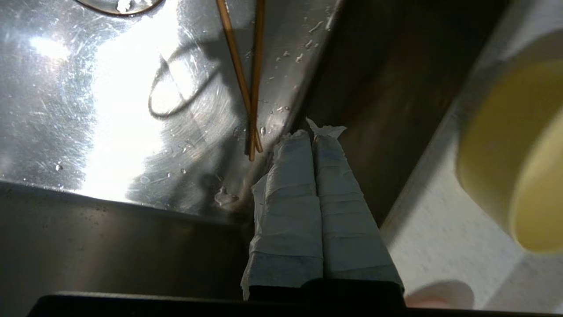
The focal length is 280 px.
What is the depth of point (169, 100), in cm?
32.2
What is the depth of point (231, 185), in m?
0.371
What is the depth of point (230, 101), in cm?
34.3
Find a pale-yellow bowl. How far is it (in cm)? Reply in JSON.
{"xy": [514, 154], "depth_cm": 15.0}
